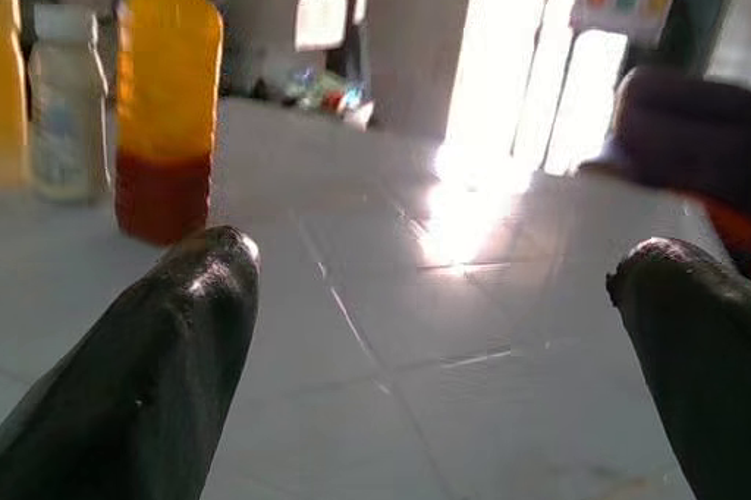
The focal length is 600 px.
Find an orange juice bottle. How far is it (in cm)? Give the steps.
Location: (169, 27)
Edge pixels: (117, 86), (217, 89)
Apparent size = √((217 - 117)² + (89 - 86)²) = 100 px
True size ≈ 6.2 cm
Distance from the camera = focal length · true size / apparent size = 600 · 6.2 / 100 = 37.2 cm
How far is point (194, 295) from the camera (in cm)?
7.7
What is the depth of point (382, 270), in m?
0.41
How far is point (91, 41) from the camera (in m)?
0.42
